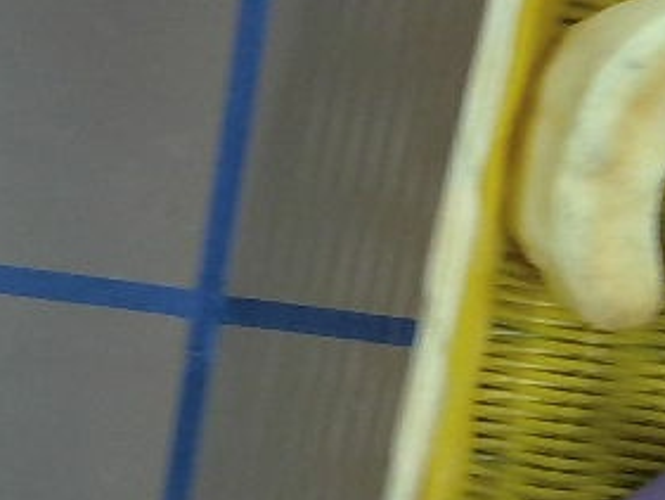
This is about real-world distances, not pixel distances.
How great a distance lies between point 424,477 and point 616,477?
110 millimetres

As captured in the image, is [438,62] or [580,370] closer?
[438,62]

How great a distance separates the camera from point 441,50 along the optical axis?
368 mm

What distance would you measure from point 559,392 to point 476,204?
0.354 ft

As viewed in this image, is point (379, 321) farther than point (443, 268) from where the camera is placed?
Yes

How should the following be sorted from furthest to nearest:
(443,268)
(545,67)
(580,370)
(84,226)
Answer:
(580,370) > (84,226) > (545,67) > (443,268)

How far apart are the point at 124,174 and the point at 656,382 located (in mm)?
196

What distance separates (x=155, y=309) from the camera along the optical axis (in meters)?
0.374

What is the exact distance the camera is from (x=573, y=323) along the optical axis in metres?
0.390

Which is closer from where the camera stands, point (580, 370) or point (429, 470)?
point (429, 470)

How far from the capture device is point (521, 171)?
13.67 inches

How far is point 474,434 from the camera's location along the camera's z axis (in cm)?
39.3

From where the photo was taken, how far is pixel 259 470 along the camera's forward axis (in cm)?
39.1

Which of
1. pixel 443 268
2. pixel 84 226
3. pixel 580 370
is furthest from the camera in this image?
pixel 580 370

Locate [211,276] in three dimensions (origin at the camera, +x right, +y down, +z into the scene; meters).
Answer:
(-0.041, 0.009, 0.374)

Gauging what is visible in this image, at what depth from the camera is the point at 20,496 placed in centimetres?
38.2

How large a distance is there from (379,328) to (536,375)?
0.055 metres

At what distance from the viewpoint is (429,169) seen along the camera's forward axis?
0.376 meters

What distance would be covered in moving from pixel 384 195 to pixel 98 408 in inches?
4.84

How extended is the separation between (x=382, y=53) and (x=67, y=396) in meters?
0.159

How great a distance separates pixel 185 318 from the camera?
37.6cm

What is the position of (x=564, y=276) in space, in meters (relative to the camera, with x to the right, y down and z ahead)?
(0.070, 0.008, 0.352)

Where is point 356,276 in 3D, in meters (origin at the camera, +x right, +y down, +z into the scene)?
(0.008, 0.009, 0.381)
